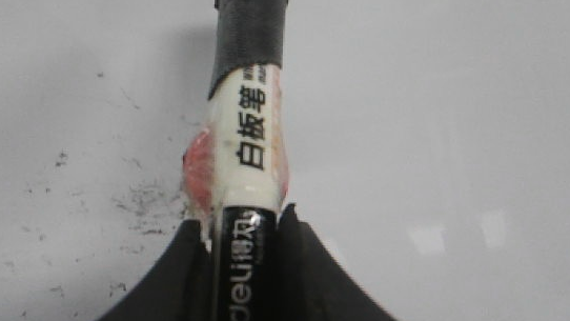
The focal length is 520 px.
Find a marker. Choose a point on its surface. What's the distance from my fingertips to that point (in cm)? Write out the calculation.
Where the fingertips would meet: at (244, 290), depth ≈ 11.6 cm
Marker: at (236, 166), depth ≈ 12.0 cm
Forward = object depth − fingertip depth = 12.0 − 11.6 = 0.4 cm
Right of the fingertips ≈ -0.2 cm
Down from the fingertips ≈ -2.7 cm
Total distance = √(forward² + right² + down²) = √(0.4² + (-0.2)² + (-2.7)²) = 2.7 cm
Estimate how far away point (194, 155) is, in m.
0.13
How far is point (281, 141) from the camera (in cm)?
12.9
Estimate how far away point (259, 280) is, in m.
0.11
